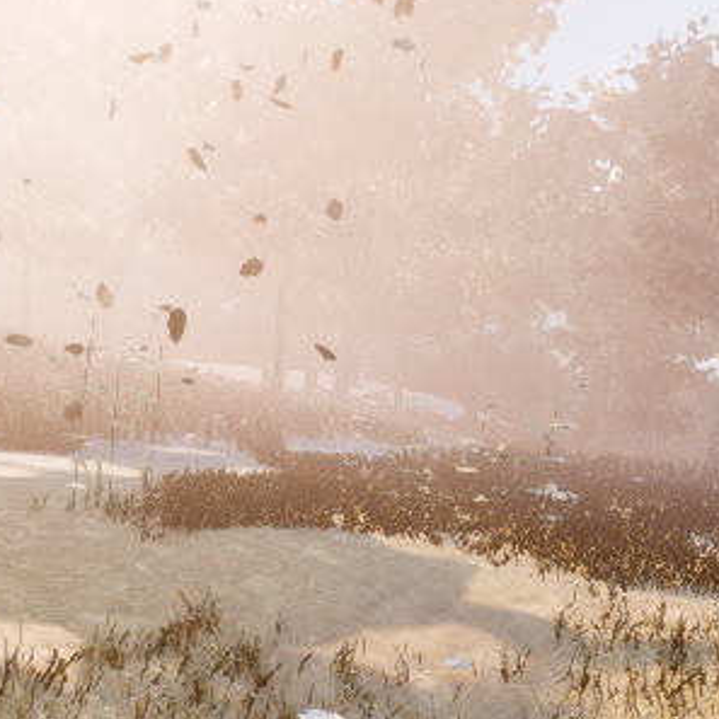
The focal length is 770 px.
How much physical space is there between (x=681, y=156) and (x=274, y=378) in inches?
1169

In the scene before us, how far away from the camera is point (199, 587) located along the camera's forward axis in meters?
8.60

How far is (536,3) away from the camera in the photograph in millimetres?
61687

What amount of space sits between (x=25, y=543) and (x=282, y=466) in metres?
12.5

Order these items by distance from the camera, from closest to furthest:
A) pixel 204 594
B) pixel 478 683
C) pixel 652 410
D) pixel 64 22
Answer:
pixel 478 683, pixel 204 594, pixel 64 22, pixel 652 410

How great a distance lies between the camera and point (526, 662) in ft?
25.6

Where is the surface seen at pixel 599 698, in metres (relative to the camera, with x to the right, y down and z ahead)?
(2.34, 3.31, 7.00)

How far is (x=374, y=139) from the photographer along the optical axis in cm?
5079

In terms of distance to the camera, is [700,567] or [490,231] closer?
[700,567]

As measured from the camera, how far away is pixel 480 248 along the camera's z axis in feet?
201

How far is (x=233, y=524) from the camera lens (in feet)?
37.6

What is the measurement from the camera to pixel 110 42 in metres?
46.5

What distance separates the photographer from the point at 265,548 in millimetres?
10565

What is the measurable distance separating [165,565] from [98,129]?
52.2 metres

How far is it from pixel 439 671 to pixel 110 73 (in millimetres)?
45534

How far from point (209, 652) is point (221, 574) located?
2.27 metres

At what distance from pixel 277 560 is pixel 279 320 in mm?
42908

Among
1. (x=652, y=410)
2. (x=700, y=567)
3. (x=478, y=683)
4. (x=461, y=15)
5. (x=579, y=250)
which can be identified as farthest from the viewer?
(x=579, y=250)

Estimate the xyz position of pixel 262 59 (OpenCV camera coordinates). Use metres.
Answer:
(-6.45, -19.84, 57.77)

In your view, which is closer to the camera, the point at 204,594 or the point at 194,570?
the point at 204,594

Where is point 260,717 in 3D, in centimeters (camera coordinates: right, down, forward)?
(-79, 287, 582)

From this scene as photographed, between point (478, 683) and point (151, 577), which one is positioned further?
point (151, 577)

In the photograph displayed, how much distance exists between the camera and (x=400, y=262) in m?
79.3
